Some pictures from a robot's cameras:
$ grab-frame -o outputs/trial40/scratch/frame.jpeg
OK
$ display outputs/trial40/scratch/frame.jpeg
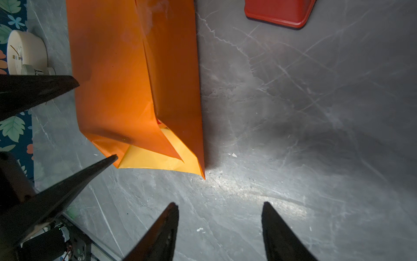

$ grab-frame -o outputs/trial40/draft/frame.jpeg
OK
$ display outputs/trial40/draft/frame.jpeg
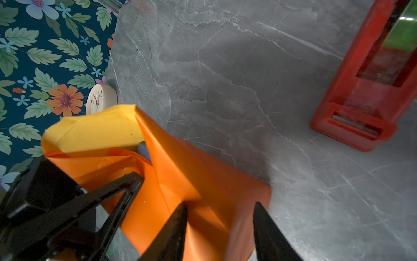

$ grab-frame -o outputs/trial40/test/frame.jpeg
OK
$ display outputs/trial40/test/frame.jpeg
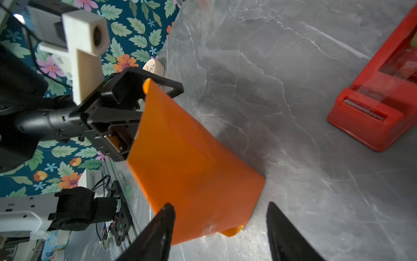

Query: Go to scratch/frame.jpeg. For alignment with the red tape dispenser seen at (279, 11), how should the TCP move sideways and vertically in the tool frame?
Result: Right: 57 millimeters, up: 117 millimeters
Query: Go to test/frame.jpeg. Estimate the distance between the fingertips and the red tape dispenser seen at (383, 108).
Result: 154 millimeters
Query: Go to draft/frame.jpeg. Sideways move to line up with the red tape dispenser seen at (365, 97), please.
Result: Right: 128 millimeters
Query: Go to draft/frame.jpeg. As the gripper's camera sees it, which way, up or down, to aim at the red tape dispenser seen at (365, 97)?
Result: Up
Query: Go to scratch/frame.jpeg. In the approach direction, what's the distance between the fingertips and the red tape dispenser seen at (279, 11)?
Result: 101 millimeters
